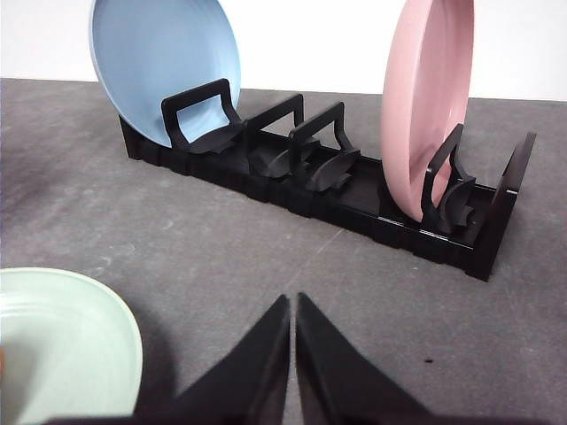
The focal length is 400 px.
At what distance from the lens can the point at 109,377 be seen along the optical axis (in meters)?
0.23

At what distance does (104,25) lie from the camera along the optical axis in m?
0.38

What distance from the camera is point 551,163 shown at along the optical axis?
475 mm

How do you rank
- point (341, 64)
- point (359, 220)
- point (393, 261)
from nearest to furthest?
point (393, 261) < point (359, 220) < point (341, 64)

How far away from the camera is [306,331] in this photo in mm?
98

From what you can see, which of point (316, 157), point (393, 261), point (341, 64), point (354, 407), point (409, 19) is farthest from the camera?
point (341, 64)

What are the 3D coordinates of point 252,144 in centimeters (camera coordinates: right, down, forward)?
(-3.7, -6.5, 38.9)

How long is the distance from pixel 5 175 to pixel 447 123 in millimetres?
474

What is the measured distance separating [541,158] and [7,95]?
81.2 cm

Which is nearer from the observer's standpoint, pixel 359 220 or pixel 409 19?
pixel 409 19

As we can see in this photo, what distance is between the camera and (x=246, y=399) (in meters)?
0.07

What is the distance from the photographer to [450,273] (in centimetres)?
31.3

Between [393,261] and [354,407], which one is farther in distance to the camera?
[393,261]

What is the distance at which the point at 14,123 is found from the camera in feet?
1.86

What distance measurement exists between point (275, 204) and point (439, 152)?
15.7cm

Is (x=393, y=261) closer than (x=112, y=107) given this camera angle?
Yes

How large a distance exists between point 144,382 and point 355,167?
0.30 metres

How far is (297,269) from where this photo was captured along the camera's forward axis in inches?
12.39

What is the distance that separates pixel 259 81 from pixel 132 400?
23.84 inches

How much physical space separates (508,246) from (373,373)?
31.1 centimetres

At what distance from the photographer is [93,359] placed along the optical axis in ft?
0.78

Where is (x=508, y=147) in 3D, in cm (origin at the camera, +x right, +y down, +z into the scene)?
(27.5, -8.1, 51.0)

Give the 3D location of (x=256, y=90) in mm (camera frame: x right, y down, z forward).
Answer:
(-61, -212, 703)
